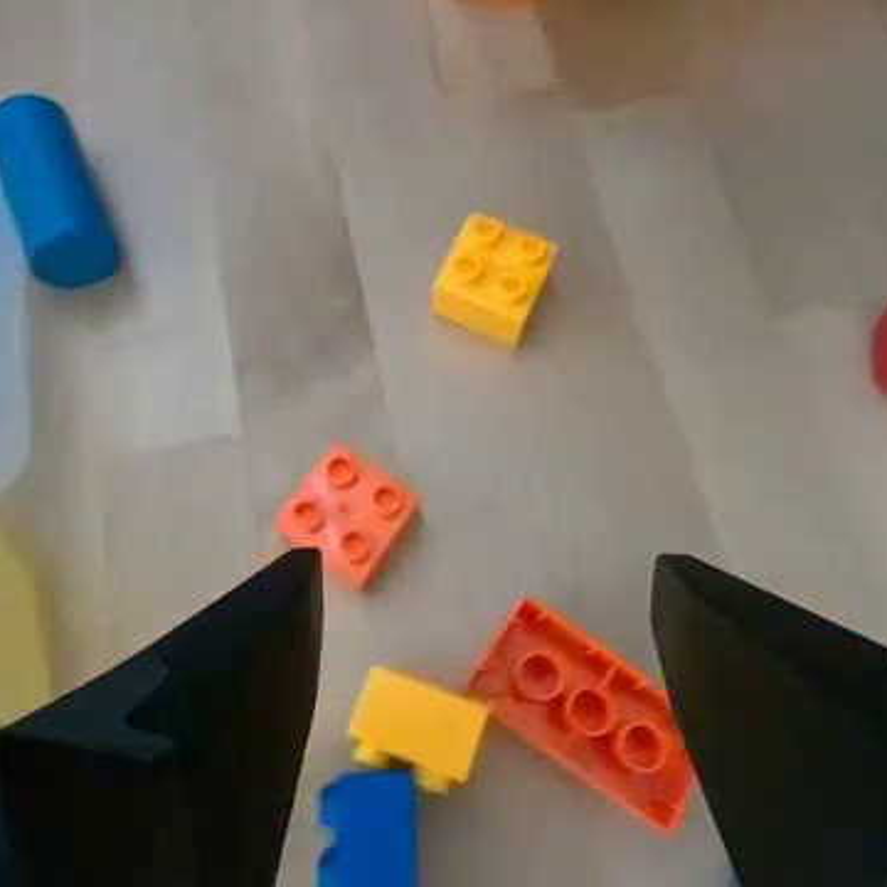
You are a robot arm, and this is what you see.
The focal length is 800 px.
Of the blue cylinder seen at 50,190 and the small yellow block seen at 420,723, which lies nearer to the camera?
the small yellow block
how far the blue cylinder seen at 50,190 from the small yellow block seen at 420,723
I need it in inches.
8.0 in
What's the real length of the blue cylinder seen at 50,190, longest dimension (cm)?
6.9 cm
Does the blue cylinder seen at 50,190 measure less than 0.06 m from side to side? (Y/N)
Y
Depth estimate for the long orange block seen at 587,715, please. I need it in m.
0.213 m
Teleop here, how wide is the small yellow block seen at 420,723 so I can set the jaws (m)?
0.020 m
